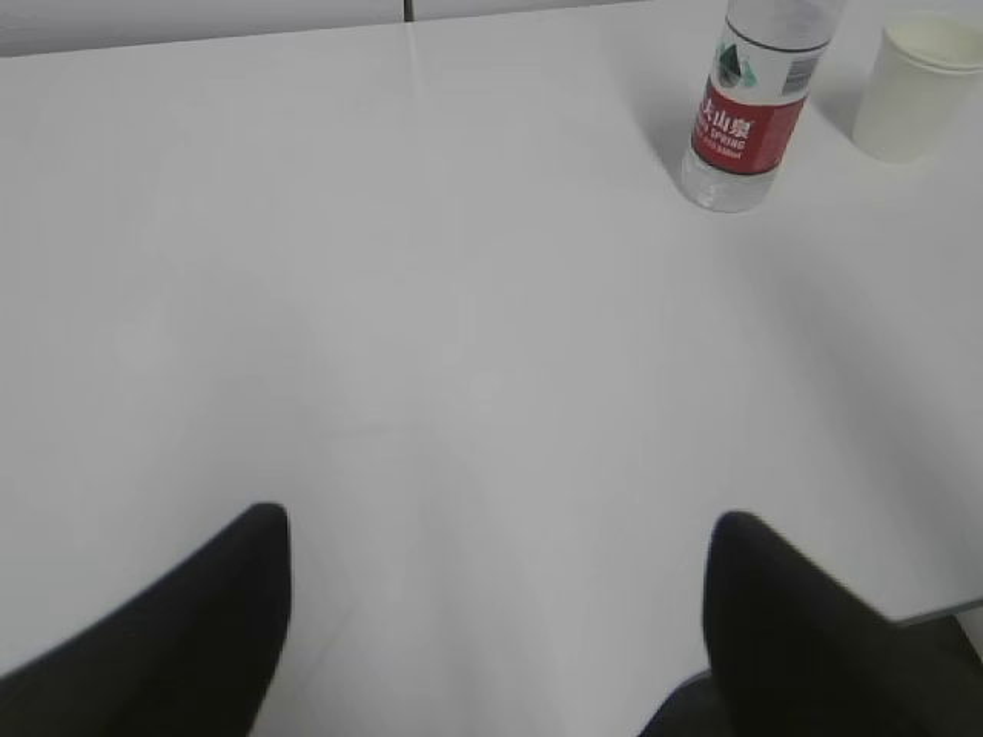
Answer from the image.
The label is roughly 2.1 inches across.
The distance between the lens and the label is 16.2 inches.
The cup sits 17.6 inches from the camera.
